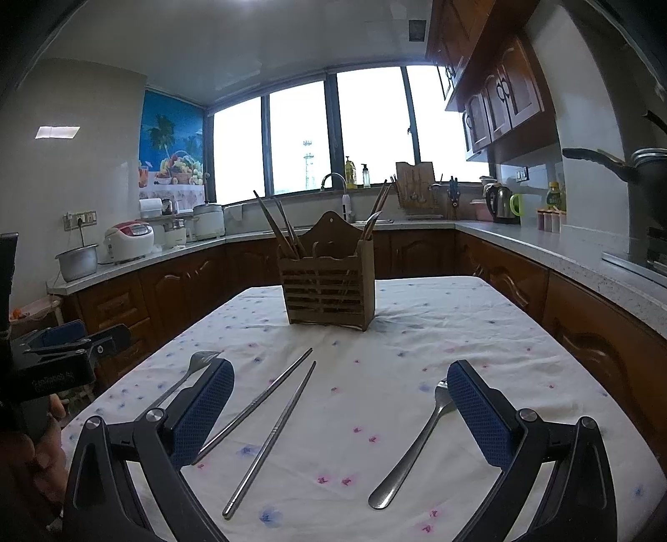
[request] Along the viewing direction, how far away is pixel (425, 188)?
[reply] Estimated at 1588 mm.
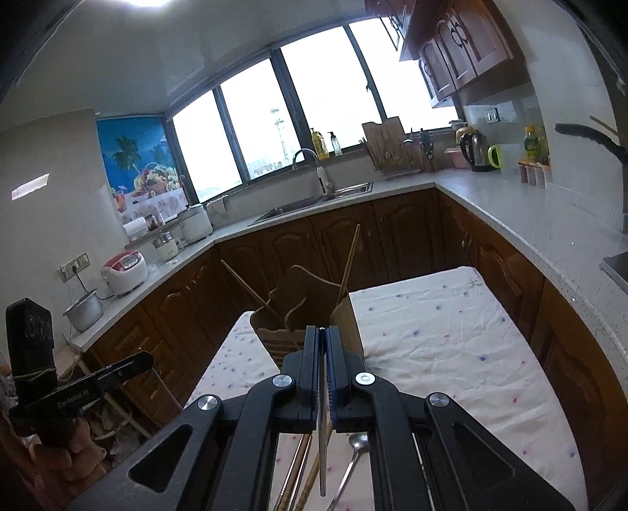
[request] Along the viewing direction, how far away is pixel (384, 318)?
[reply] Estimated at 471 mm.
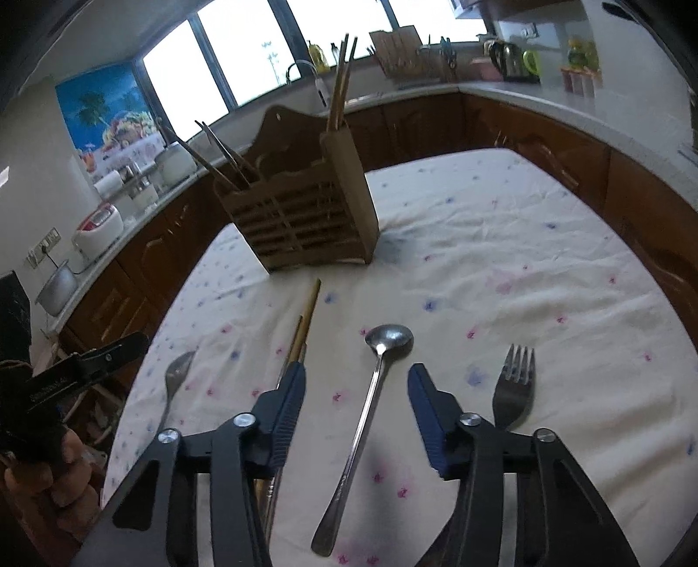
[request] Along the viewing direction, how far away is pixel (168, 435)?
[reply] Estimated at 63 mm.
